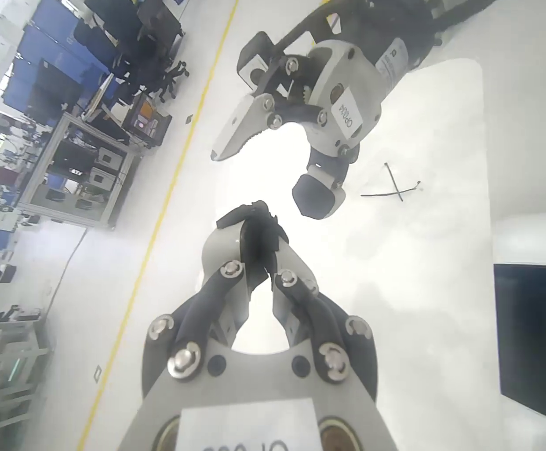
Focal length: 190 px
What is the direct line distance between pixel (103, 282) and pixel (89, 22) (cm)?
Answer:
That's roughly 350.1 centimetres.
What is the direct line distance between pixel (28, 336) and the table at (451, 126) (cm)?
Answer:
That's roughly 481.7 centimetres.
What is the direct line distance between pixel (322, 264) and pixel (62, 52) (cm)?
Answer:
That's roughly 488.3 centimetres.
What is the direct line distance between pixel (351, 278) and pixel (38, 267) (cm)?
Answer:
That's roughly 624.1 centimetres.
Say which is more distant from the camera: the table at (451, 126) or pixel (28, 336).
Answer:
I'd go with pixel (28, 336).
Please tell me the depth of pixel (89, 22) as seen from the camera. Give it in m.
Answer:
I'd estimate 2.519 metres.
